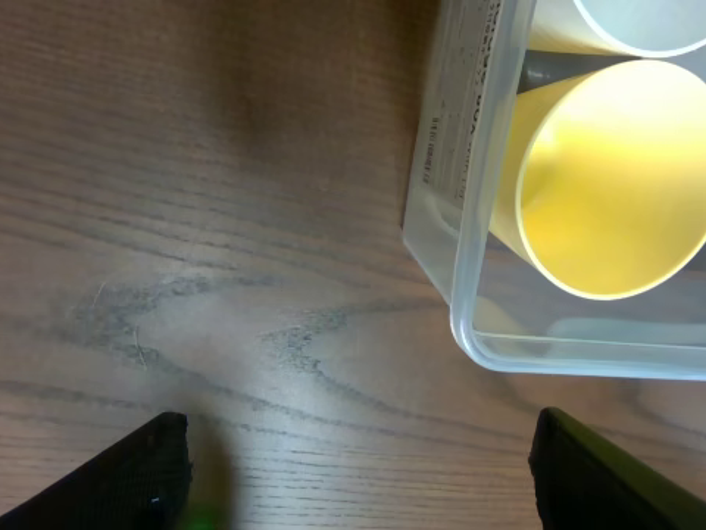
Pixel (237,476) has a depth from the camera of 0.262 m.
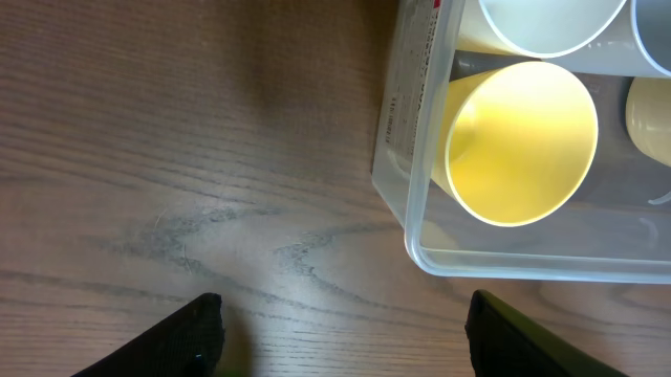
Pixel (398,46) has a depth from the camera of 0.210 m.
